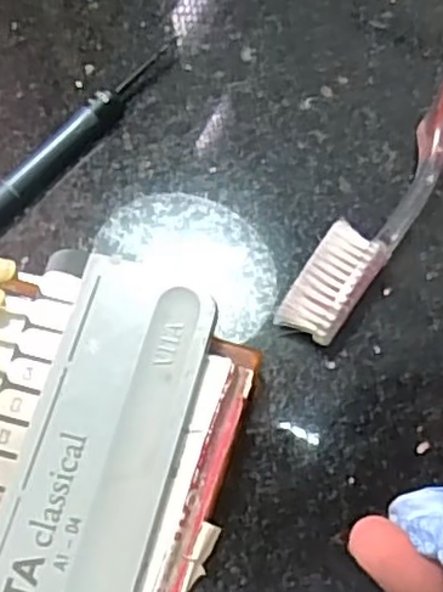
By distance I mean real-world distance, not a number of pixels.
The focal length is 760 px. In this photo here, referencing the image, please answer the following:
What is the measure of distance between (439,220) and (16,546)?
155 millimetres

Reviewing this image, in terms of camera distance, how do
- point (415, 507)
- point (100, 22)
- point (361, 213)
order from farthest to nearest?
point (100, 22), point (361, 213), point (415, 507)

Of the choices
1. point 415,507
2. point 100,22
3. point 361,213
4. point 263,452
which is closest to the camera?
point 415,507

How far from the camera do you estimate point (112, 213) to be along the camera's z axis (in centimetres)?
24.3

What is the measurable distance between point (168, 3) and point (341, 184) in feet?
0.30

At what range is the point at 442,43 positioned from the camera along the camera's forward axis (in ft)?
0.85

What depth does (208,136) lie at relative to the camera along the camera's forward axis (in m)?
0.25

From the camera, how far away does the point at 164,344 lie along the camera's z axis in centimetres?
20.0

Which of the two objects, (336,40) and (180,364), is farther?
(336,40)

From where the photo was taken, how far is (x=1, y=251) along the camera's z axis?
24.1 cm

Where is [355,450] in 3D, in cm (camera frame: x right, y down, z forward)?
(3.8, 4.4, 21.3)

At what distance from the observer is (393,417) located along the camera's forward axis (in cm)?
21.6

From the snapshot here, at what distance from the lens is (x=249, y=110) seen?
0.26m

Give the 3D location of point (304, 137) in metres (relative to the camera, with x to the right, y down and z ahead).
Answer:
(0.028, -0.052, 0.250)

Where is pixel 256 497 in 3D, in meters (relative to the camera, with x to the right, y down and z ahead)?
(0.010, 0.056, 0.210)

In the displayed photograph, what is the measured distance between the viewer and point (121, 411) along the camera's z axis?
0.637ft

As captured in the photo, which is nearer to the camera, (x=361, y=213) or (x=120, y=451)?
(x=120, y=451)

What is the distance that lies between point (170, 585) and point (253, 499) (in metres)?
0.03

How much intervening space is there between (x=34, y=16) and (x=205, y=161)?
85mm

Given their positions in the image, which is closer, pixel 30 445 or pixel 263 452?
pixel 30 445

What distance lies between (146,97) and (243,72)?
0.112 feet

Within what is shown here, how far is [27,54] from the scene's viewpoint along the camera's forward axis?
10.45 inches
